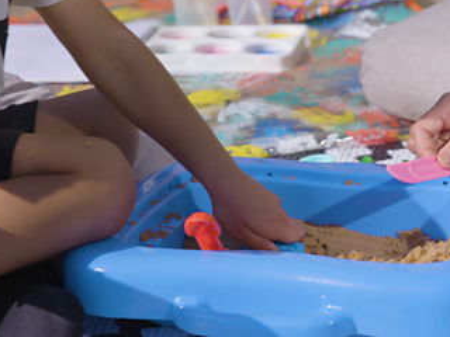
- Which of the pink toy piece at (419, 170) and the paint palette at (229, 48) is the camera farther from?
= paint palette
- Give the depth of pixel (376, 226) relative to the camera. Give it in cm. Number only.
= 104.0
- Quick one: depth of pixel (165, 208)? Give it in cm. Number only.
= 103.5
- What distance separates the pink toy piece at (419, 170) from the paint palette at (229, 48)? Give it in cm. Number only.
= 66.1
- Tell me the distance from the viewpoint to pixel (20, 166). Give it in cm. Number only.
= 96.2
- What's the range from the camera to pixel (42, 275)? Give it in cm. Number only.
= 97.5
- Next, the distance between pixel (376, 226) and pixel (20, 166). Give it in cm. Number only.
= 37.9
